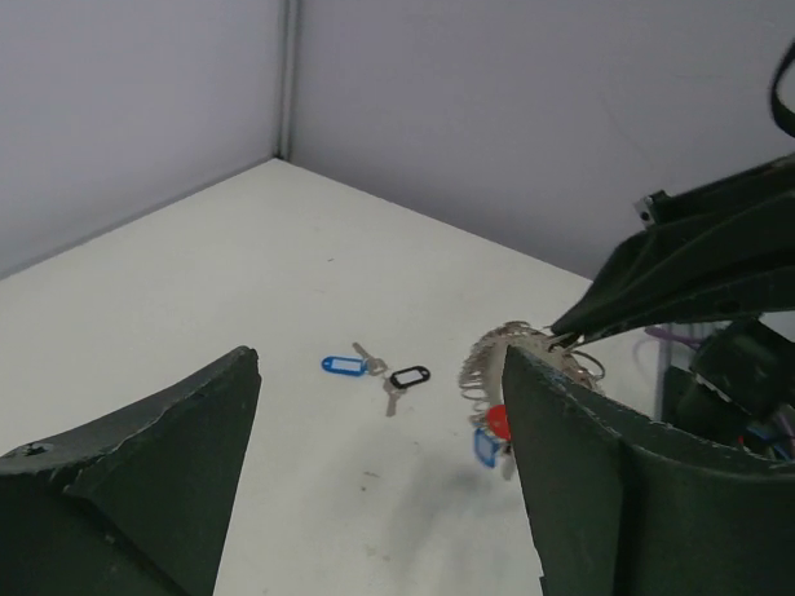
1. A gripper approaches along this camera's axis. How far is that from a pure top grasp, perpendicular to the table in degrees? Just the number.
54
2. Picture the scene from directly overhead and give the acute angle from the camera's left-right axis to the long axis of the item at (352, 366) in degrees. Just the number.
2
